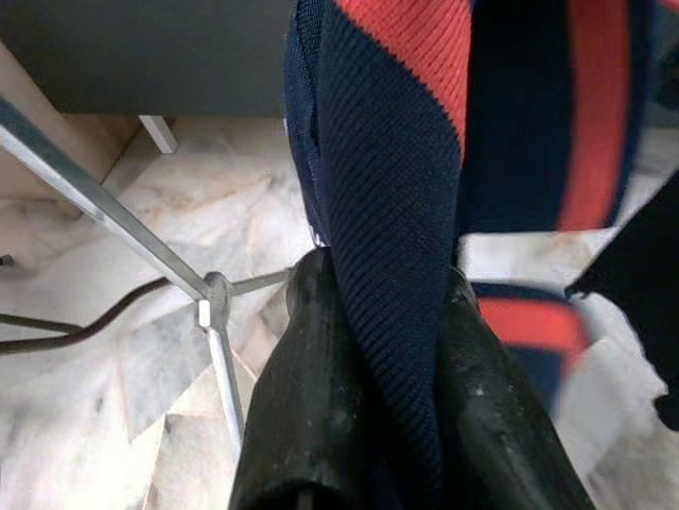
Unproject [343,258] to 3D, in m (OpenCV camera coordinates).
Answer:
(0.000, 0.000, 0.062)

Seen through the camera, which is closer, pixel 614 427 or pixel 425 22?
pixel 425 22

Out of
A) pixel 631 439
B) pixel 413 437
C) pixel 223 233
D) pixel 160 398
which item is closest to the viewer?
pixel 413 437

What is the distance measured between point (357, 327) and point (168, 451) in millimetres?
859

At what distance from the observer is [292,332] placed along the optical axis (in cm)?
6.4

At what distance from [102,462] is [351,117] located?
93.7 centimetres

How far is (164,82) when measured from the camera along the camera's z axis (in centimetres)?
89.7

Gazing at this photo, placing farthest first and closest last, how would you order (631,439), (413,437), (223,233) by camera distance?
(223,233) → (631,439) → (413,437)

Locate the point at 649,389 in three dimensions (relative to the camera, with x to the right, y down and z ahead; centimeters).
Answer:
(53.3, 23.3, 74.0)

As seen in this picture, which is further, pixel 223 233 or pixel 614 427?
pixel 223 233

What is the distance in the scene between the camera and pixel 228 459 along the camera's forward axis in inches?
29.79

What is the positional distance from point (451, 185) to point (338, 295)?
0.024m

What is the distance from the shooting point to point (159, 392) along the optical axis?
2.757 feet

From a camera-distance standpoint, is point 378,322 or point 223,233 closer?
point 378,322

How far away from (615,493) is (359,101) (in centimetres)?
83.7

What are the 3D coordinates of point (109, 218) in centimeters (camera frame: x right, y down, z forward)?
(-22.6, -3.6, 41.3)

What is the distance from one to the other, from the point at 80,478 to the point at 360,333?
0.944 metres

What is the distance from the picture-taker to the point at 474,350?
0.199 ft

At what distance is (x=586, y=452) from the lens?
2.294 ft

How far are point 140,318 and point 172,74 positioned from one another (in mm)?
521

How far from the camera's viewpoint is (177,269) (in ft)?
1.715

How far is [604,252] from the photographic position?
64.1 cm

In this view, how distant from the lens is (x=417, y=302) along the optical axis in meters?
0.059
